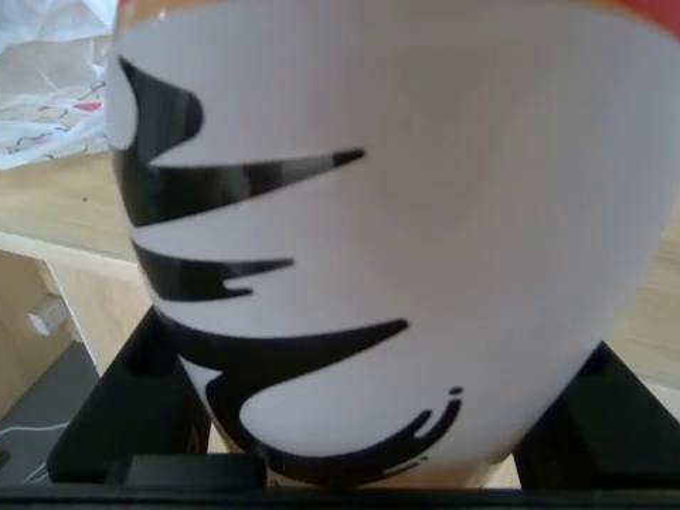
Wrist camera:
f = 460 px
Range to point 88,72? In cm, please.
59.2cm
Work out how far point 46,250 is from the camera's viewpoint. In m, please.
0.336m
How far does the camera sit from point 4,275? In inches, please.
45.9in
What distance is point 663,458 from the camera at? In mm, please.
67mm
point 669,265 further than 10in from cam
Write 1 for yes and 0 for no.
1
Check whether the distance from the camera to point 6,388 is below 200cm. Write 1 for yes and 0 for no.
1
